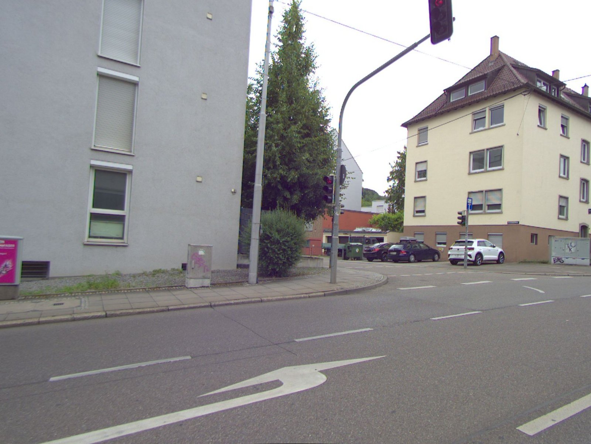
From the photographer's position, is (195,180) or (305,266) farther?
(305,266)

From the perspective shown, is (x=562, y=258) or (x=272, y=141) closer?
(x=272, y=141)

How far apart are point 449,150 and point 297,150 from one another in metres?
18.3

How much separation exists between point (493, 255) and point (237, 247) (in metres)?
17.4

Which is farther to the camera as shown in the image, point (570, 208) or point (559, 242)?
point (570, 208)

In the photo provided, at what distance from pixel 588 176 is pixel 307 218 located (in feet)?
87.5

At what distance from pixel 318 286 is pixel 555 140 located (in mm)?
25641

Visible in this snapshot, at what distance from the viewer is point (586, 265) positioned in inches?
780

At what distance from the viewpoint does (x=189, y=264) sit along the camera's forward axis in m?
9.46

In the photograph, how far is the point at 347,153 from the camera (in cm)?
5430

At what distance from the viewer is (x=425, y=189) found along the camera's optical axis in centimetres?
3018

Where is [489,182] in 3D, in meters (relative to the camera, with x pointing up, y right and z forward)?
(2.69, 13.63, 25.43)

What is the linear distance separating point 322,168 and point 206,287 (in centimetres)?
683

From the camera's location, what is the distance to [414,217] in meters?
31.0

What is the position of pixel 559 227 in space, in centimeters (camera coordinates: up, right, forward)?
(-42, 1945, 2660)

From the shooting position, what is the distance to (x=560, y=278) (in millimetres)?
13215

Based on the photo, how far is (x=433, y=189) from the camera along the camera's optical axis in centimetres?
2951

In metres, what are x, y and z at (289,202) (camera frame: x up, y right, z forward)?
(0.76, -0.24, 15.05)

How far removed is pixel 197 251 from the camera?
9.60 metres

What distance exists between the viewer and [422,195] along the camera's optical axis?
30.4 meters

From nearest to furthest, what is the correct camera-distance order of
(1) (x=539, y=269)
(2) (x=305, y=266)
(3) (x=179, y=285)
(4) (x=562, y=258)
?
(3) (x=179, y=285), (2) (x=305, y=266), (1) (x=539, y=269), (4) (x=562, y=258)

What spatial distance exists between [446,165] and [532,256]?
8815mm

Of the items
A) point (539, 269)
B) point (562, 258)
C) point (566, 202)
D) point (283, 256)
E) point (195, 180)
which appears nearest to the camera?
point (283, 256)
